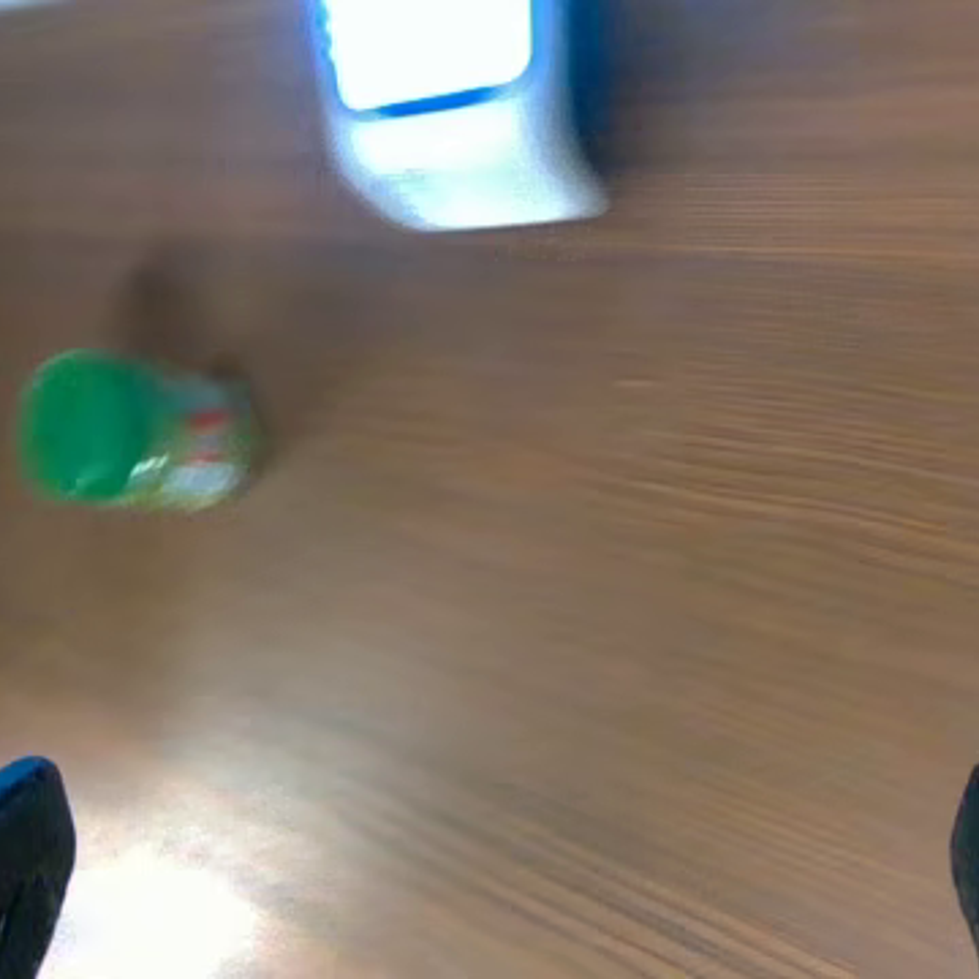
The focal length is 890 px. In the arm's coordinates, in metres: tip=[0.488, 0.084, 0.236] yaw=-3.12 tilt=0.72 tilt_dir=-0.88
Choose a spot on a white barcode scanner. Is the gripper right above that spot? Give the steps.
White barcode scanner: at (447, 72)
Spot straight below the gripper: (835, 660)
Offset right in the picture ~ -0.120 m
Offset up in the picture ~ 0.216 m
Picture right, in the arm's axes = (cos(yaw), sin(yaw)) = (cos(-3.12), sin(-3.12)) = (-1.000, -0.022)
Picture up, in the arm's axes = (-sin(yaw), cos(yaw)) = (0.022, -1.000)
Move = offset right * picture right + offset up * picture up = -0.120 * (-1.000, -0.022) + 0.216 * (0.022, -1.000) = (0.125, -0.213) m
Goal = tip + move = (0.488, 0.084) + (0.125, -0.213) = (0.613, -0.129) m
Distance to move = sqrt(0.125**2 + (-0.213)**2) = 0.247 m
Lined up (within 0.02 m)? 0.247 >= 0.02, so no
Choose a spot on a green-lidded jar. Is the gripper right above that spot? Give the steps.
Green-lidded jar: at (140, 436)
Spot straight below the gripper: (835, 660)
Offset right in the picture ~ -0.274 m
Offset up in the picture ~ 0.089 m
Picture right, in the arm's axes = (cos(yaw), sin(yaw)) = (cos(-3.12), sin(-3.12)) = (-1.000, -0.022)
Picture up, in the arm's axes = (-sin(yaw), cos(yaw)) = (0.022, -1.000)
Move = offset right * picture right + offset up * picture up = -0.274 * (-1.000, -0.022) + 0.089 * (0.022, -1.000) = (0.276, -0.083) m
Goal = tip + move = (0.488, 0.084) + (0.276, -0.083) = (0.764, 0.001) m
Distance to move = sqrt(0.276**2 + (-0.083)**2) = 0.288 m
Lined up (within 0.02 m)? 0.288 >= 0.02, so no
